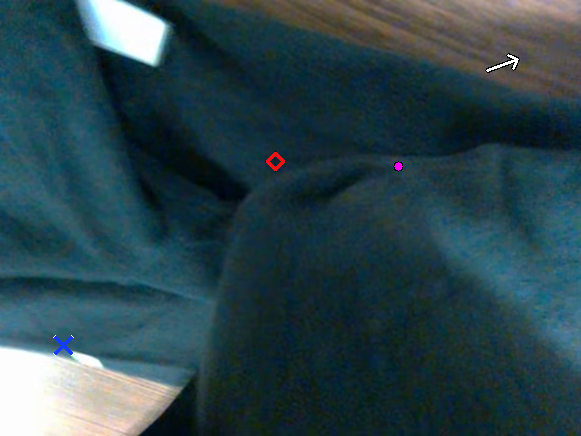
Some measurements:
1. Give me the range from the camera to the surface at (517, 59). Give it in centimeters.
13.4 cm
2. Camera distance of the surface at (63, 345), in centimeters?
17.9 cm
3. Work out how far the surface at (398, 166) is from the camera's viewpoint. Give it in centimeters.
14.0 cm
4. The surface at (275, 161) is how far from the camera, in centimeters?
14.6 cm
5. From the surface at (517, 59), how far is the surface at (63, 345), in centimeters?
21.9 cm
